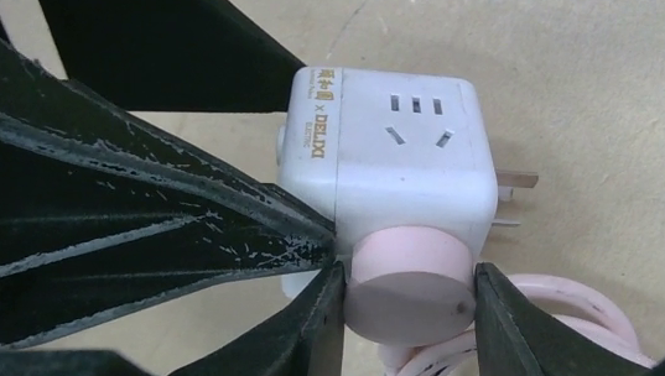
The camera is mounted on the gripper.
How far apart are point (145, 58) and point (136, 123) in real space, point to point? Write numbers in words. Sixty-six millimetres.
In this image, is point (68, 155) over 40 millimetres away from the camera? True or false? True.
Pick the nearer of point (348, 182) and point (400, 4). Point (348, 182).
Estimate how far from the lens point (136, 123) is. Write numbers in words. One hundred nine millimetres.
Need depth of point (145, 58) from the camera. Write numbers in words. One hundred sixty-eight millimetres.
